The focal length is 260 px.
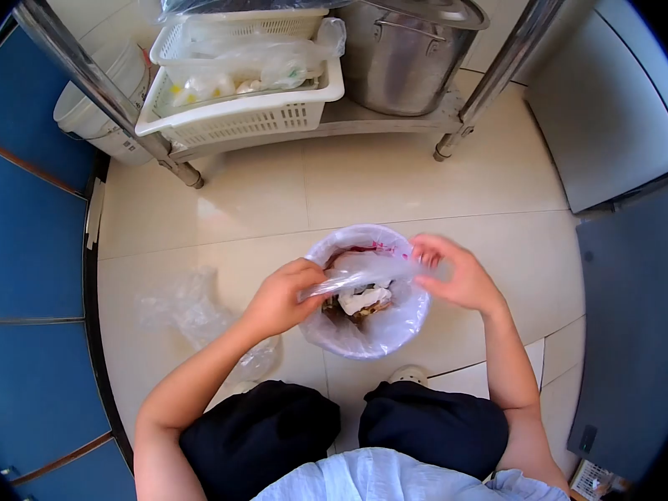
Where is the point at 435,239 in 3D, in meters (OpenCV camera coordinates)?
(0.123, -0.014, 0.295)

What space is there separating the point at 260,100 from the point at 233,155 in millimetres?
374

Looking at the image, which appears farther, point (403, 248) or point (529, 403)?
point (403, 248)

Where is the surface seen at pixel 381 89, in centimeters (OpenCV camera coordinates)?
(9.8, -32.0, 43.4)

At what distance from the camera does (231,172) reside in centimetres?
65.7

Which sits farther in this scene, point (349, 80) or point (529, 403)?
point (349, 80)

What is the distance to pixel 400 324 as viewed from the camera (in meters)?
0.400

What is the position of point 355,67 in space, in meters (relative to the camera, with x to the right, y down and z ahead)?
(0.047, -0.362, 0.414)

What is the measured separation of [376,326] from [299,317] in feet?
0.575

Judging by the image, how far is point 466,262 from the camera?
0.284m

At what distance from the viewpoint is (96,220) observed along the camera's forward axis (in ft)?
1.884

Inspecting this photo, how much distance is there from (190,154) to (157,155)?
7.7 centimetres

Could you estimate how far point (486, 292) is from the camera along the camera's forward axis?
0.278m

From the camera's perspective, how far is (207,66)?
28.6cm

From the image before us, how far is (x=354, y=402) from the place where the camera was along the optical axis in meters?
0.548

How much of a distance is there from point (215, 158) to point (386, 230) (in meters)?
0.523

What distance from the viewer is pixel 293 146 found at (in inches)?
25.46

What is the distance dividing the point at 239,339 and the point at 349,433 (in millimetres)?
470

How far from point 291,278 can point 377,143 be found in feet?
1.701

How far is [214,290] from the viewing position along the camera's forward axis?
581 mm
